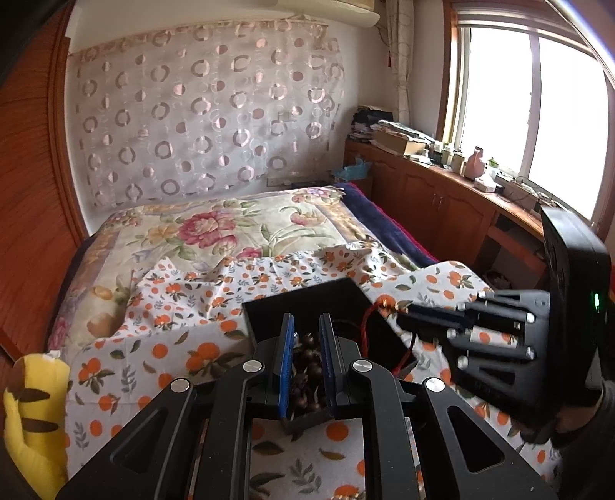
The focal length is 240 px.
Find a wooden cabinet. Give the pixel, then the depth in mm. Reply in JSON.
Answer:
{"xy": [441, 184], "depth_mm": 1238}

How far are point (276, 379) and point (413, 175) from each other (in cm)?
166.9

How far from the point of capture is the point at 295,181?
2.02m

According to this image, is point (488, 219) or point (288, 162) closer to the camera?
point (488, 219)

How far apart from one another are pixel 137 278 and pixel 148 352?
584 millimetres

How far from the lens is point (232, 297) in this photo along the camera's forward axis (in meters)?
0.65

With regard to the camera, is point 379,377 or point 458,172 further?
point 458,172

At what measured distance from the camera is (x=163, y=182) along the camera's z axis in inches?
62.29

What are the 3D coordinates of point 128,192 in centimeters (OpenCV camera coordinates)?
(-146.2, -56.7, 147.4)

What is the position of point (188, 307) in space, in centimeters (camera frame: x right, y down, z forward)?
(-31.6, 12.2, 56.7)

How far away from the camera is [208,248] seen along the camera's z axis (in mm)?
858

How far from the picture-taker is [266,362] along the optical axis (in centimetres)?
7.9

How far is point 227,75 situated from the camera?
1301 millimetres

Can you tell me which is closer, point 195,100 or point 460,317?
point 460,317

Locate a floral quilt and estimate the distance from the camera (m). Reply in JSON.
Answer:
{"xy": [215, 227], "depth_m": 0.971}

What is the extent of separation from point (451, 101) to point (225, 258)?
6.537 ft

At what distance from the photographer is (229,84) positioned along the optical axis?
1.35 meters

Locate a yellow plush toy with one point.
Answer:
(34, 407)

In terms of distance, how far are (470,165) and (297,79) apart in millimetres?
1462

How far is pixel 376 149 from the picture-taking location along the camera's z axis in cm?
169.3
